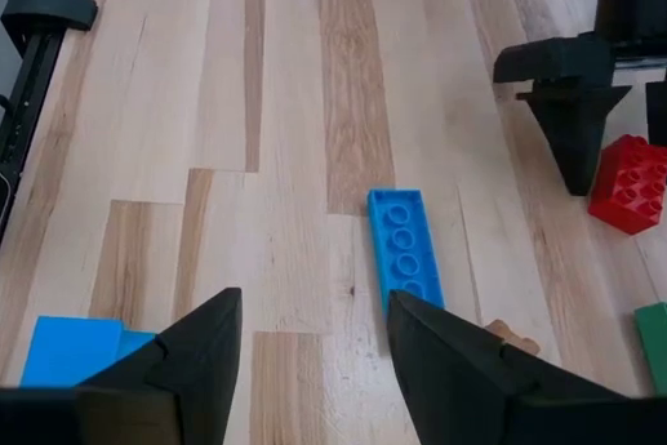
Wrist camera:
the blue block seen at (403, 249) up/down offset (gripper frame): 0.039 m down
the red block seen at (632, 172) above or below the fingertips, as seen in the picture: Above
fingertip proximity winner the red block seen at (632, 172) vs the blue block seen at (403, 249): The blue block
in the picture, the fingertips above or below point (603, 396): Above
